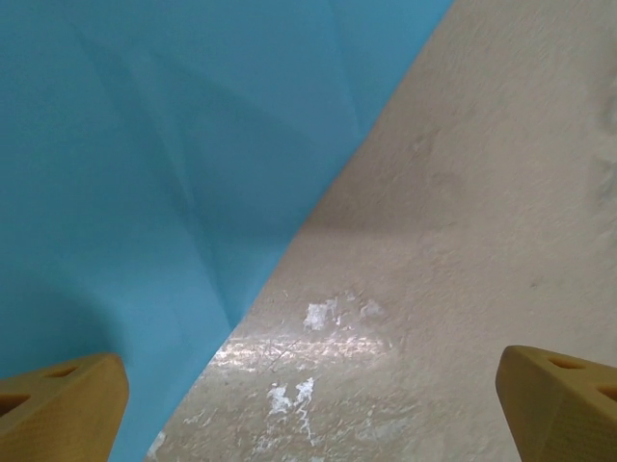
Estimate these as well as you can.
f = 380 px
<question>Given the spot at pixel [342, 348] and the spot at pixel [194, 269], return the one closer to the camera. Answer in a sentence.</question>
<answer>I'd say the spot at pixel [194, 269].</answer>
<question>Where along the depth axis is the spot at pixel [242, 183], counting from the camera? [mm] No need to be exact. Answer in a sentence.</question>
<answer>That's 101 millimetres.</answer>
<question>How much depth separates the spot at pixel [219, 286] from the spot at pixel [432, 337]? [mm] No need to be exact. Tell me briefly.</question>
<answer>Just about 33 millimetres.</answer>
